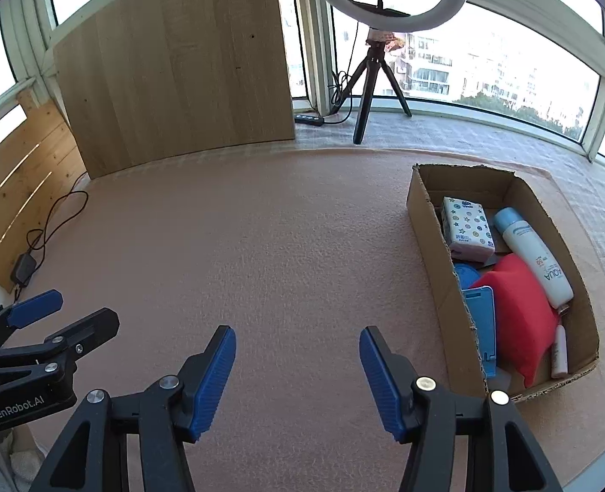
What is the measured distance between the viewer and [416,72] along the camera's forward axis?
0.475 m

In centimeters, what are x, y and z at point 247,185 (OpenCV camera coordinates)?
(-8.2, -9.1, 38.4)

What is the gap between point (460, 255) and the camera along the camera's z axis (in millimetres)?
247

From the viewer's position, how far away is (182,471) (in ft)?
0.128

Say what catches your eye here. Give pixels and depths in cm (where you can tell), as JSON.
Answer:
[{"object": "pink felt-covered table", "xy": [273, 244], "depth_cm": 30.6}, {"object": "cardboard box", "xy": [428, 239], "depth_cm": 24.5}, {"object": "white sunscreen bottle", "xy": [533, 255]}, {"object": "red cloth", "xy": [518, 312], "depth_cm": 15.8}, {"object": "blue flat holder", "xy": [481, 329], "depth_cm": 17.3}, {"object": "small pale tube", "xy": [559, 351]}]

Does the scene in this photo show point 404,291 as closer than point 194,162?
Yes

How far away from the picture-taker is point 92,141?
454mm

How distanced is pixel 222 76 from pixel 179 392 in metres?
0.484

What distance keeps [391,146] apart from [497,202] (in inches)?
8.25

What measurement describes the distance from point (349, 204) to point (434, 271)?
14.3 centimetres

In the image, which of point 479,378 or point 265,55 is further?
point 265,55

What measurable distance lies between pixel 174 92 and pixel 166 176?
0.555 feet

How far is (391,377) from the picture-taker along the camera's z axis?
78mm

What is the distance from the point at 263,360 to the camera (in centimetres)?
22.1

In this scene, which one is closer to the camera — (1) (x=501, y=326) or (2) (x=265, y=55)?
(1) (x=501, y=326)

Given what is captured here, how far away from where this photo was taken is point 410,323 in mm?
227

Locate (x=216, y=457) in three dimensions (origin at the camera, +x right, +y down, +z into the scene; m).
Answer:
(-0.073, 0.179, 0.163)

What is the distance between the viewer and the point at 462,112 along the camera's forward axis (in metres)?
0.502
